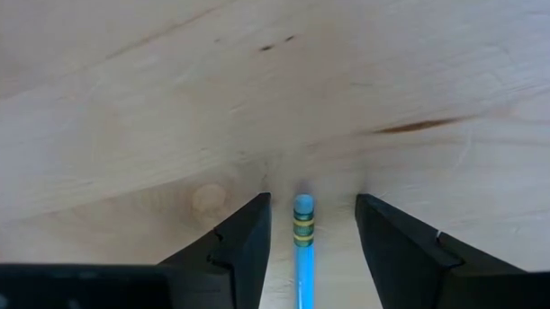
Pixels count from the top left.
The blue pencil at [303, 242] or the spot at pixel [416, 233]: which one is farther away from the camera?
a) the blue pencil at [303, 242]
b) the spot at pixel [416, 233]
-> a) the blue pencil at [303, 242]
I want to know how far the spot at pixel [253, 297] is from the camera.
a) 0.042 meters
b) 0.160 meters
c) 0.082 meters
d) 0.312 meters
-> c) 0.082 meters
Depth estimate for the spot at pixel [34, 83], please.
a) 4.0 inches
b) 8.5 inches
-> a) 4.0 inches
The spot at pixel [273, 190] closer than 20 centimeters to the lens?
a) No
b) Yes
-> b) Yes
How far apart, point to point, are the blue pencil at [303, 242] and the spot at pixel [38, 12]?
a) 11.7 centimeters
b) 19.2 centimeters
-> a) 11.7 centimeters
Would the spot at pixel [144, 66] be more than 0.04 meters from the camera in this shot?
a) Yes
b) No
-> a) Yes
